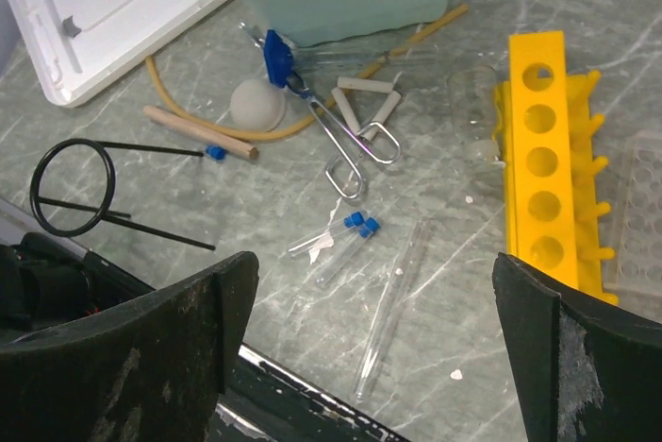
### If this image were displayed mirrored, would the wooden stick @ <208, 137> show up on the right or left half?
right

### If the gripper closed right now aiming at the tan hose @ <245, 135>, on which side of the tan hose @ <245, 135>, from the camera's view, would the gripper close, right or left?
right

